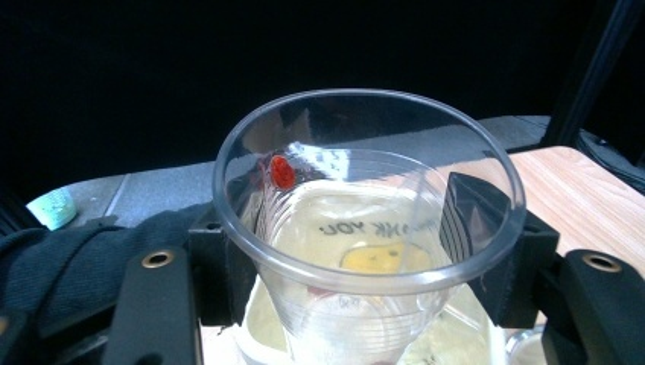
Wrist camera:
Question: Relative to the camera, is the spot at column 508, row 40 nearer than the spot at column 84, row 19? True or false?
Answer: false

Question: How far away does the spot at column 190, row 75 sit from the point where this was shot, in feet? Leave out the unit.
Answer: 3.6

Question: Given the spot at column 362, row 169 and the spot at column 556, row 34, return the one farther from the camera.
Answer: spot at column 556, row 34

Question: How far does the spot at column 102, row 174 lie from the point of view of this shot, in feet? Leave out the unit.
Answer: 4.1

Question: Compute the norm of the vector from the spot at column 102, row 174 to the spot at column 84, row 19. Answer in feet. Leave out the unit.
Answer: 1.8

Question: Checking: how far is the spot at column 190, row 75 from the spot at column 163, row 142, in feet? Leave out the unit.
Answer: 1.0

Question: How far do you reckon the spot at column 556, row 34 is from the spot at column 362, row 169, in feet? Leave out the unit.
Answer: 5.0

